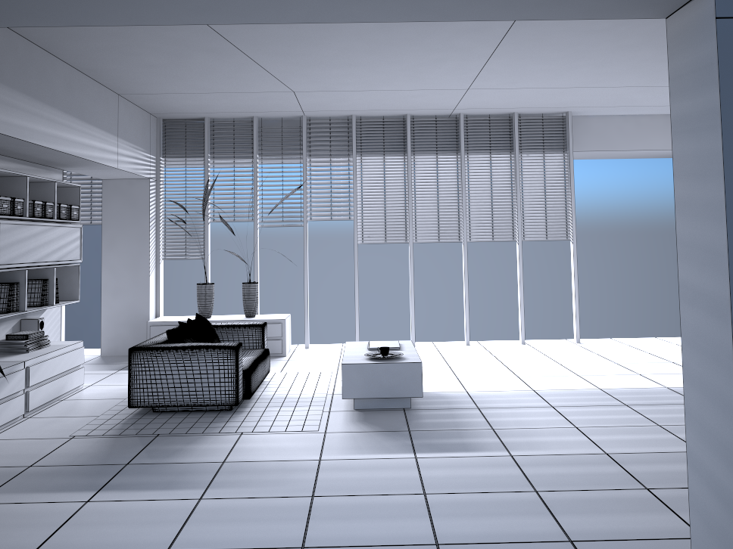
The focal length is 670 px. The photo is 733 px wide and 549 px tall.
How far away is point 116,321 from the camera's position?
27.9ft

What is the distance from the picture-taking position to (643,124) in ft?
29.6

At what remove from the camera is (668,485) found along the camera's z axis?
3.80 meters

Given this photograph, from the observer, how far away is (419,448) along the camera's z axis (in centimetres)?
456

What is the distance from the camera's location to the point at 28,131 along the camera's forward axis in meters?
5.33

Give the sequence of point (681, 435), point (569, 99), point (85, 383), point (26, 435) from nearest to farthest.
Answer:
point (681, 435)
point (26, 435)
point (85, 383)
point (569, 99)

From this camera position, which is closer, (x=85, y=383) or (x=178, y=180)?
(x=85, y=383)

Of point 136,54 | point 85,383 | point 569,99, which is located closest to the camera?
point 136,54

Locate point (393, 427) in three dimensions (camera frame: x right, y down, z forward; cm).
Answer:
(20, 111, 505)

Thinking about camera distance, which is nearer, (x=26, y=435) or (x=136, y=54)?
(x=26, y=435)

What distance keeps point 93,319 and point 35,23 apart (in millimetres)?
16141

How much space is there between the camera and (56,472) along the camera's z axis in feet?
13.9

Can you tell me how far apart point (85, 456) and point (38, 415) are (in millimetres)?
1381

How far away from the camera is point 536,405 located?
5.62 m

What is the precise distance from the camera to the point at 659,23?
5.09m

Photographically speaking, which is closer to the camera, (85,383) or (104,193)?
(85,383)

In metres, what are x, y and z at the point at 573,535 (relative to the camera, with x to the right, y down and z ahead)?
(0.95, 1.19, 3.21)

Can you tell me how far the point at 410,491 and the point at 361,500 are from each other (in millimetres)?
291

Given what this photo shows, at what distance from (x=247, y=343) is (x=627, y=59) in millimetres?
4647

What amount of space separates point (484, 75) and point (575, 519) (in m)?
4.62

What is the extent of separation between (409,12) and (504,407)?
3.90 metres

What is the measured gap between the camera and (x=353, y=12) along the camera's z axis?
94.5 inches

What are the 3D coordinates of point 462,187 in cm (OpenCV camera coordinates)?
(126, -114, 871)
